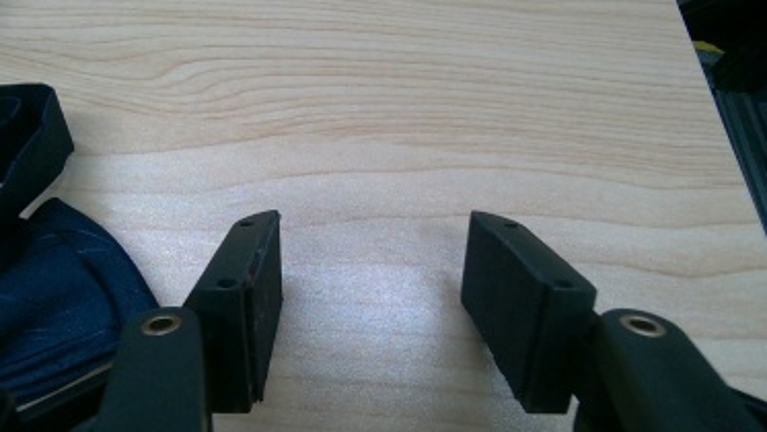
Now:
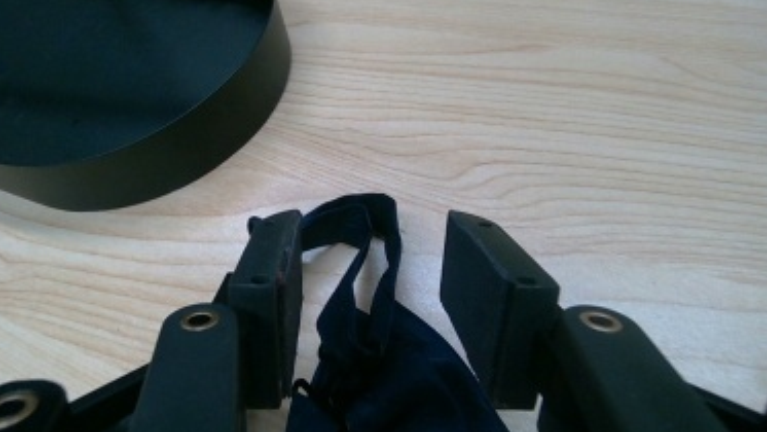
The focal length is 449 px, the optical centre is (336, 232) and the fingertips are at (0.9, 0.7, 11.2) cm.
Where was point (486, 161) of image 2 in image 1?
[192, 59]
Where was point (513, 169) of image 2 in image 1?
[218, 65]
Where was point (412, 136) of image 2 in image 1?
[116, 41]
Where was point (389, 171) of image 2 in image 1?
[85, 77]
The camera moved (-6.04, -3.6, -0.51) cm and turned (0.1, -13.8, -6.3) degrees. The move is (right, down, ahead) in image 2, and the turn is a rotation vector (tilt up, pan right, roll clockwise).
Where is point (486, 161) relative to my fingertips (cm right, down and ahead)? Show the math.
Match in image 1: (192, 59)
Lens distortion: small
Without the rotation = (192, 59) rotated by (-0.1, 13.8, 6.3) degrees = (323, 59)
Parallax in x = 323 - 486 = -163 px
Pixels from centre = 323 - 336 = -13 px
Depth = (focal length * move right - pixels from centre * move ahead) / parallax = (449 * (-6.04) - (-13) * (-0.51)) / (-163) = (-2711.96 - 6.63) / (-163) = -2718.59 / (-163) = 16.7 cm
Right of the camera = (x - centre x) * depth / focal length = (486 - 336) * 16.7 / 449 = 5.6 cm
Down from the camera = (y - centre y) * depth / focal length = (161 - 232) * 16.7 / 449 = -2.6 cm
Offset = (right, down, depth) - fingertips = (5.6, -2.6, 16.7) - (0.9, 0.7, 11.2) = (4.7, -3.3, 5.5) cm
Between the fingers? no
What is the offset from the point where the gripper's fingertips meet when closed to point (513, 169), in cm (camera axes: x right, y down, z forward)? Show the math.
Match in image 1: (218, 65)
Lens distortion: small
Without the rotation = (218, 65) rotated by (-0.1, 13.8, 6.3) degrees = (347, 65)
Parallax in x = 347 - 513 = -166 px
Pixels from centre = 347 - 336 = 11 px
Depth = (focal length * move right - pixels from centre * move ahead) / parallax = (449 * (-6.04) - 11 * (-0.51)) / (-166) = (-2711.96 - (-5.61)) / (-166) = -2706.35 / (-166) = 16.3 cm
Right of the camera = (x - centre x) * depth / focal length = (513 - 336) * 16.3 / 449 = 6.4 cm
Down from the camera = (y - centre y) * depth / focal length = (169 - 232) * 16.3 / 449 = -2.3 cm
Offset = (right, down, depth) - fingertips = (6.4, -2.3, 16.3) - (0.9, 0.7, 11.2) = (5.5, -3.0, 5.1) cm
Between the fingers? no
